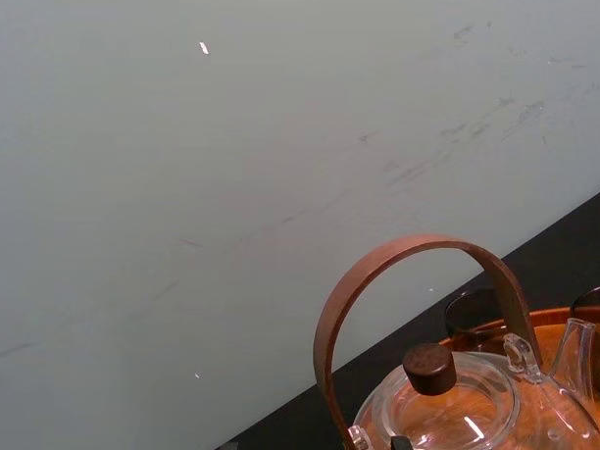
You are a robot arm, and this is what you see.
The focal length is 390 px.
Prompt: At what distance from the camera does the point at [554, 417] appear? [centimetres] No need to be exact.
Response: 18 cm

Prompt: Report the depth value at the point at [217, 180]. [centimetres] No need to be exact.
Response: 38 cm

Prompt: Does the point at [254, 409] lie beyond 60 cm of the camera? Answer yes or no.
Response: No

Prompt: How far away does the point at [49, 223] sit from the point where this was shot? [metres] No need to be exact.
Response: 0.36 m

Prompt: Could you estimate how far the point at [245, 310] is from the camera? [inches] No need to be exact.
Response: 17 in

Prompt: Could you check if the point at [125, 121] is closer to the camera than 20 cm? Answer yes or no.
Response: No

